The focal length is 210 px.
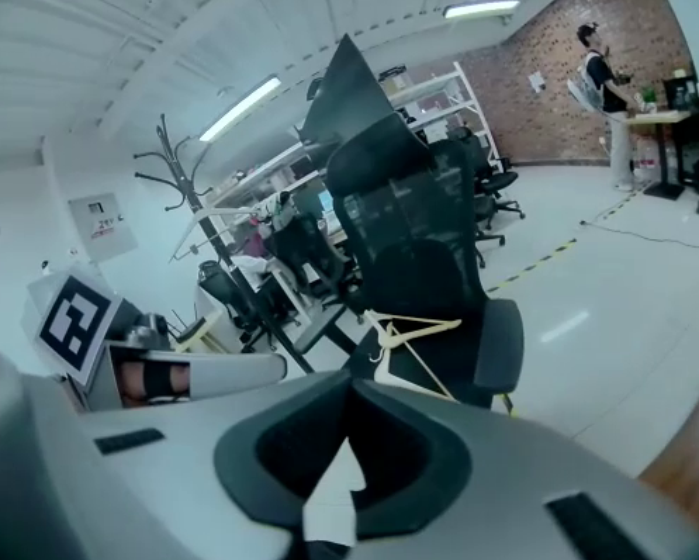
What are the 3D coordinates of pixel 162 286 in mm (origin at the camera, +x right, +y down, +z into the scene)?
(-1703, 91, 1580)

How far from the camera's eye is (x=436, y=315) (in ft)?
2.414

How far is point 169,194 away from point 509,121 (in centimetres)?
581.7

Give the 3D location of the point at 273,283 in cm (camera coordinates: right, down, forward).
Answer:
(-84.2, 4.6, 229.1)

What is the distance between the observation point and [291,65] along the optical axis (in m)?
1.919

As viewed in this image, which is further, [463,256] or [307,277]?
[307,277]

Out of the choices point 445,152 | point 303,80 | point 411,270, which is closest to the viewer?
point 445,152

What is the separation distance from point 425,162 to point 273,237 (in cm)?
138.9

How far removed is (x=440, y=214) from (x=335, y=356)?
1.385 meters

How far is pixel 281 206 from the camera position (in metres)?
1.404

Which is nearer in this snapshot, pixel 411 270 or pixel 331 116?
pixel 411 270

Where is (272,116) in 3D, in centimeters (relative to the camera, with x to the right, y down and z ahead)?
(-120.2, -249.8, 261.7)

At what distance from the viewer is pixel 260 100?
7.804 ft

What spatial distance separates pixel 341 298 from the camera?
2.019 m

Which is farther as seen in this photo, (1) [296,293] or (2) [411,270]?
(1) [296,293]

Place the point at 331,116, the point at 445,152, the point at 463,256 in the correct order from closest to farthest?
the point at 445,152 → the point at 463,256 → the point at 331,116

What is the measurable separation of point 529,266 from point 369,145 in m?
1.542

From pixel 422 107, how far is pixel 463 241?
12.208 feet

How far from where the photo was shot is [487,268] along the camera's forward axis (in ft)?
5.193

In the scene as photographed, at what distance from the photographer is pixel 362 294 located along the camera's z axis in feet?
6.090

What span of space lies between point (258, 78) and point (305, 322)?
10.190ft

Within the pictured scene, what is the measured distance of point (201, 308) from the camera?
1.939 metres

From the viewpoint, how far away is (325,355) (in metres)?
1.699
